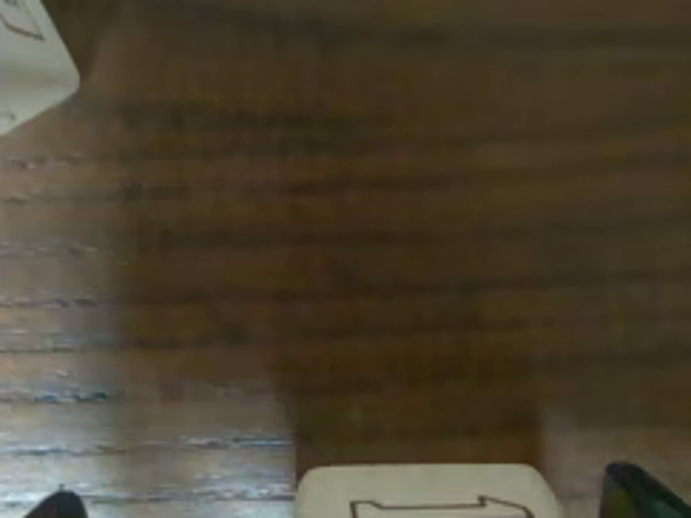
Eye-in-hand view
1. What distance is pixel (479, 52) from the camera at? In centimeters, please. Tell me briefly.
The z-distance from the camera to pixel (479, 52) is 10.7 centimeters.
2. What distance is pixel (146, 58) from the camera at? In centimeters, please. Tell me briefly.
The z-distance from the camera to pixel (146, 58) is 10.6 centimeters.
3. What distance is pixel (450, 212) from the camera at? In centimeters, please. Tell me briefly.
The z-distance from the camera to pixel (450, 212) is 10.9 centimeters.
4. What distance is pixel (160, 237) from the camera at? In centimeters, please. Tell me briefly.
The z-distance from the camera to pixel (160, 237) is 10.9 centimeters.
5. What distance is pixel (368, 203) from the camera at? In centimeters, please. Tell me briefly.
The z-distance from the camera to pixel (368, 203) is 10.9 centimeters.
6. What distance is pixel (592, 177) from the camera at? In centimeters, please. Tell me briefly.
The z-distance from the camera to pixel (592, 177) is 10.9 centimeters.
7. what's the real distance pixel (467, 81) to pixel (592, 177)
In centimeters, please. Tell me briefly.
The vector from pixel (467, 81) to pixel (592, 177) has a length of 1.9 centimeters.
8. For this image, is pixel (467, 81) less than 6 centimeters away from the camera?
no
